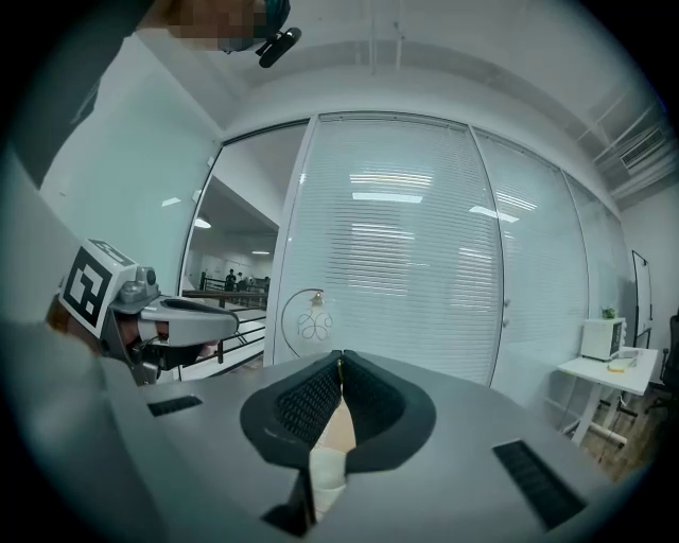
Question: What distance is the point at (363, 347) from the camera at in cm?
Answer: 62.1

Question: Distance from camera to the point at (253, 345): does it exceed 100 cm?
Answer: Yes

Question: Distance from the point at (253, 345) to the point at (470, 321) in cm?
Answer: 257.3

